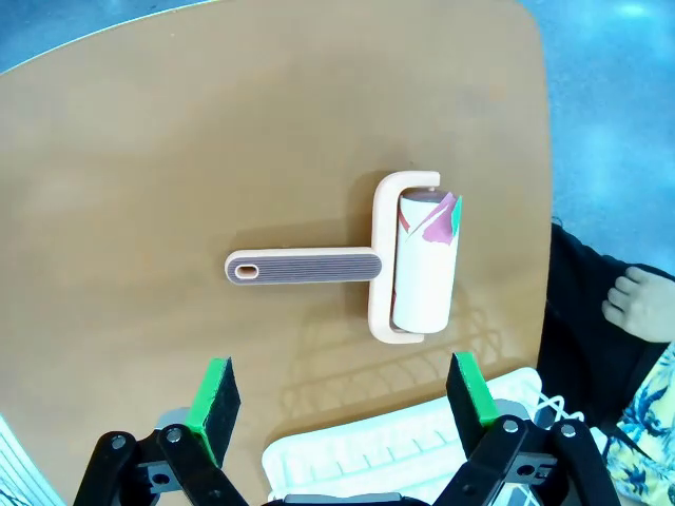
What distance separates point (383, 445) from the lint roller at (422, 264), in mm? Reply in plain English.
Best guess: 187 mm.
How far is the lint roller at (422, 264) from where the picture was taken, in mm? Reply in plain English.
Roughly 261 mm.
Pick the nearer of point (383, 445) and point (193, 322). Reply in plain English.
I'd say point (193, 322).
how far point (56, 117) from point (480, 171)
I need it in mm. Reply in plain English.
approx 337 mm
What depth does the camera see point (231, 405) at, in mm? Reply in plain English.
The camera is 129 mm from point (231, 405).
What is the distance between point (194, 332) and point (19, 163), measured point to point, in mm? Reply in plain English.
Looks like 197 mm.
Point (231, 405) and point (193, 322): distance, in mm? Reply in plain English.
Approximately 171 mm.
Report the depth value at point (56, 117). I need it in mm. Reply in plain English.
Somewhere near 211 mm.
